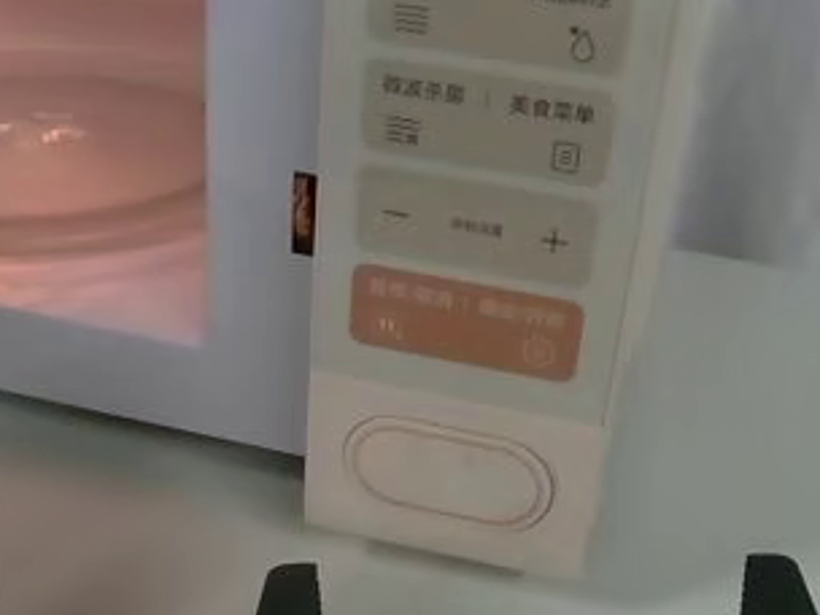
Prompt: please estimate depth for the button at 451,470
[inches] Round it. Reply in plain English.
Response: The distance between the lens and the button at 451,470 is 11 in.

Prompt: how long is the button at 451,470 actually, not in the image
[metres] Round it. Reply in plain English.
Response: End to end, the button at 451,470 spans about 0.06 m.

